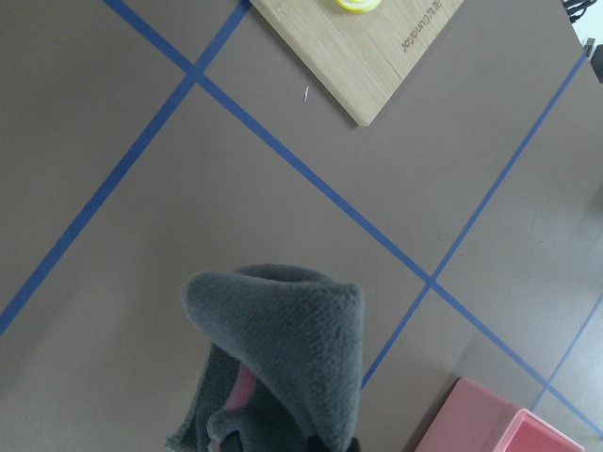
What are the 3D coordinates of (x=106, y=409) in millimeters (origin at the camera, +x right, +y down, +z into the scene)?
(-188, 174, 421)

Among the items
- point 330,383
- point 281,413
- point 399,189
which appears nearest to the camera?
point 330,383

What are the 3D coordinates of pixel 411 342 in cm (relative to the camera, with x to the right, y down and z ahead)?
(14.9, 15.5, 59.7)

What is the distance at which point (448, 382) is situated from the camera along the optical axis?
655 mm

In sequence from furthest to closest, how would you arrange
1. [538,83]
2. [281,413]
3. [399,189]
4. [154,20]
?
[538,83]
[399,189]
[154,20]
[281,413]

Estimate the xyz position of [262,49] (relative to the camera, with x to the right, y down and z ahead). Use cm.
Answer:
(-3.7, -16.7, 40.9)

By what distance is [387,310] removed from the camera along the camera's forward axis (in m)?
0.562

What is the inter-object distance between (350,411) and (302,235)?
1.131ft

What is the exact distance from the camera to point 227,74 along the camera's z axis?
400mm

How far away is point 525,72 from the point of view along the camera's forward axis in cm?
57.7

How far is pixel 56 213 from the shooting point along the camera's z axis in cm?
36.2

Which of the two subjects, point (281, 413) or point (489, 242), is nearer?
point (281, 413)

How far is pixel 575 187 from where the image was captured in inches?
27.12

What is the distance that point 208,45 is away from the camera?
0.386 metres

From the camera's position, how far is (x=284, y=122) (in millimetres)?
437

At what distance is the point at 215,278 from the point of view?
186 millimetres

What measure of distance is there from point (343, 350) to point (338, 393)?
13mm

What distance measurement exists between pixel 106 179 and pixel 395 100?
1.026 ft

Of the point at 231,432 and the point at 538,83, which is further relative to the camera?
the point at 538,83

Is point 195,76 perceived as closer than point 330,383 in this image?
No

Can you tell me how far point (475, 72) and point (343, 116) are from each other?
0.196 metres

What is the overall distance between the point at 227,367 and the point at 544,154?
595mm

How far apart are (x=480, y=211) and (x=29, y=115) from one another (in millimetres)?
530
